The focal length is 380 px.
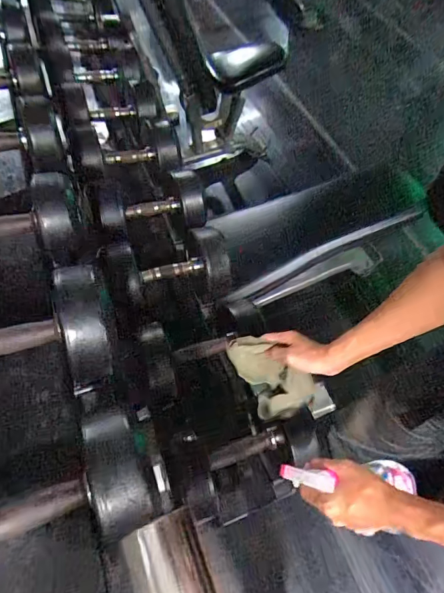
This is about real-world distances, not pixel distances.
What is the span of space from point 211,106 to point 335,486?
1813mm

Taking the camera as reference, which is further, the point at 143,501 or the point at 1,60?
the point at 1,60

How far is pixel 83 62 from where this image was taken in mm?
1658

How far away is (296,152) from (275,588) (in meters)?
1.959

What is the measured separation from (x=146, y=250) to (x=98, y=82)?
2.756 feet

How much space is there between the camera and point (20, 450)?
478 millimetres

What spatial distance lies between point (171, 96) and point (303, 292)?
1665mm

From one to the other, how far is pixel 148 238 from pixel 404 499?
850 mm

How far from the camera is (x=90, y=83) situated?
1.419 m

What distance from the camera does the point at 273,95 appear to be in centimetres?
196.1

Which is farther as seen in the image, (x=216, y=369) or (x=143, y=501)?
(x=216, y=369)

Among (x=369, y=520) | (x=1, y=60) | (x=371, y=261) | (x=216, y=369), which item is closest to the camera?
(x=369, y=520)

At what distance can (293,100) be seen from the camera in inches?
79.35

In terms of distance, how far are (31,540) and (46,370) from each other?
207mm

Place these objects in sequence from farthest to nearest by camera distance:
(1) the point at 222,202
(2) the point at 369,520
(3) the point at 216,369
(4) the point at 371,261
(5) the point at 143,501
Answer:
(1) the point at 222,202 > (4) the point at 371,261 > (3) the point at 216,369 > (2) the point at 369,520 > (5) the point at 143,501

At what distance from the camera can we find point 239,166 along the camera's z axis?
6.723ft

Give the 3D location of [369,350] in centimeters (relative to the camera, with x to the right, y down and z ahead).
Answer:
(21.5, 7.9, 55.4)

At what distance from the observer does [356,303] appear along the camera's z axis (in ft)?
5.577

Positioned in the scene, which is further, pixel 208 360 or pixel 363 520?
pixel 208 360

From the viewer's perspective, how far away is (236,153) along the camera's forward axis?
2.068 m

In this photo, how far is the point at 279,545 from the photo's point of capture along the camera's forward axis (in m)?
1.187

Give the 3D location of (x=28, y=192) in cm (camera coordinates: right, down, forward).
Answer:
(-38.3, -20.7, 75.9)

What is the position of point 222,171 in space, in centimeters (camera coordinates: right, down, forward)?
(0.1, -66.5, 201.8)
